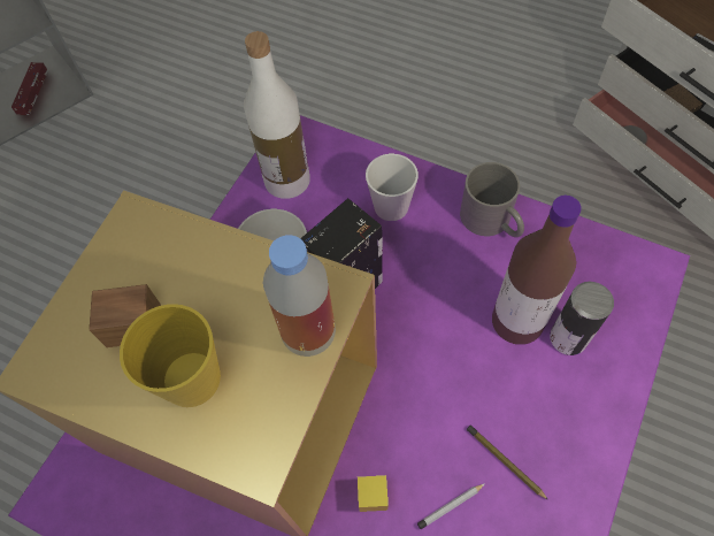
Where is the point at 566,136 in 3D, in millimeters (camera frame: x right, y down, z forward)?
(661, -416, 2126)

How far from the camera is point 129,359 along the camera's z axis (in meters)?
0.595

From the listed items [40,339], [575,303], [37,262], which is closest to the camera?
[40,339]

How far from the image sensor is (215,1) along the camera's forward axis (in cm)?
247.5

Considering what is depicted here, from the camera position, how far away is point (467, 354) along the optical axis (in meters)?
0.960

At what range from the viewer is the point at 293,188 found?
1.077 m

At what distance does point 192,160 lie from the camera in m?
2.136

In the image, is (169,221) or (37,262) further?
(37,262)

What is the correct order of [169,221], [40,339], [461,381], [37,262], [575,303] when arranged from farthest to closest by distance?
[37,262]
[461,381]
[575,303]
[169,221]
[40,339]

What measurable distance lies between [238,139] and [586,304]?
1.552 metres

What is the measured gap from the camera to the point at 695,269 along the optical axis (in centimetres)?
189.1

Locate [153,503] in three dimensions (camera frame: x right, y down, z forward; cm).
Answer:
(-26.5, 30.6, 88.1)

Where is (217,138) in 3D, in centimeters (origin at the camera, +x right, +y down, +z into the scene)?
(-44.8, -41.7, 217.4)

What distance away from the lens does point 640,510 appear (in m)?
1.600

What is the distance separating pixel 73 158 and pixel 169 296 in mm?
1660

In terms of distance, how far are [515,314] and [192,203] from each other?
1.395 metres

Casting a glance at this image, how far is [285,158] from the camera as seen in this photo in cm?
100.6

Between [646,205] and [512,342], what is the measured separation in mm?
1249

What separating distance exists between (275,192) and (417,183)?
232 millimetres

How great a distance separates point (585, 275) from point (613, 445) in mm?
254

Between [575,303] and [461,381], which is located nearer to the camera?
[575,303]

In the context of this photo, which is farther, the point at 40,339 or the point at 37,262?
the point at 37,262

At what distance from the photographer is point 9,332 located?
1.878 meters
